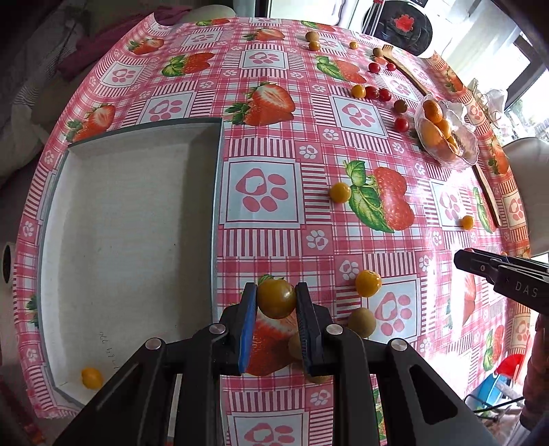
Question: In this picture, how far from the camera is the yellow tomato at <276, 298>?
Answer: 0.108 m, roughly.

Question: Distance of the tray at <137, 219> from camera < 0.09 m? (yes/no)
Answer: No.

